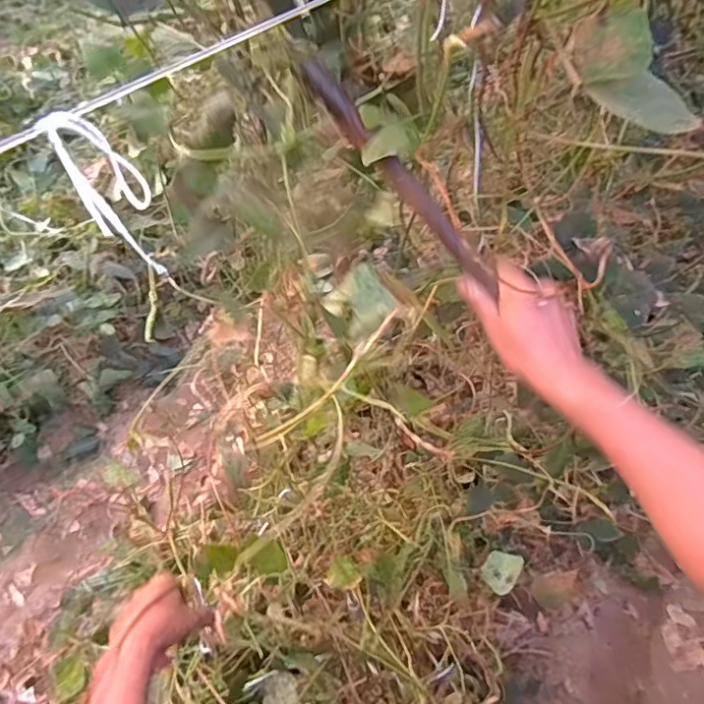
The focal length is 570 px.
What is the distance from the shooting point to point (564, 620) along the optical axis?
148.6 cm

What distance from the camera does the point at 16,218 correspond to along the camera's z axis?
7.446 ft

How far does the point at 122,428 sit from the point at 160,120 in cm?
156.5

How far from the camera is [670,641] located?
1417 mm

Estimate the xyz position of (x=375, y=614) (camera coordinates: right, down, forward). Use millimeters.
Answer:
(35, 396, 856)

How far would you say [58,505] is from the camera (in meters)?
1.864

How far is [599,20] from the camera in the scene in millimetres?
361

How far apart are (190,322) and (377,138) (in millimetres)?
1855

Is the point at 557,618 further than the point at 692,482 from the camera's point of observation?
Yes

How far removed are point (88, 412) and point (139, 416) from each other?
0.182 m

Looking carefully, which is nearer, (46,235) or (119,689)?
(119,689)

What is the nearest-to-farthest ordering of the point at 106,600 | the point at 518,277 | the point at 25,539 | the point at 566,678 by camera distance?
the point at 518,277
the point at 106,600
the point at 566,678
the point at 25,539

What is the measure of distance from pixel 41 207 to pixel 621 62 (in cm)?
273.2

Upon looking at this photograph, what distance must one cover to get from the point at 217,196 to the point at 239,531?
55.3cm

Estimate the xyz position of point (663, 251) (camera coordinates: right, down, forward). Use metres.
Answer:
(1.150, -0.372, 2.092)

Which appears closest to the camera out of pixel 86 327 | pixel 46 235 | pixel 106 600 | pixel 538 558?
pixel 106 600

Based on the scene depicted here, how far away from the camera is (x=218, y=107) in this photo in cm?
57.5

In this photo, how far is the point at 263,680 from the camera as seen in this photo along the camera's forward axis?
123.1 centimetres

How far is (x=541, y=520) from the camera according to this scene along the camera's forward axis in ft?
4.946

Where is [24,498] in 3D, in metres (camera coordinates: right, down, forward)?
(-1.084, 0.486, 1.872)

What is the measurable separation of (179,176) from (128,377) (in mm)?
1577

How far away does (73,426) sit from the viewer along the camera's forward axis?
78.00 inches

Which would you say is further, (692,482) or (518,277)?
(518,277)
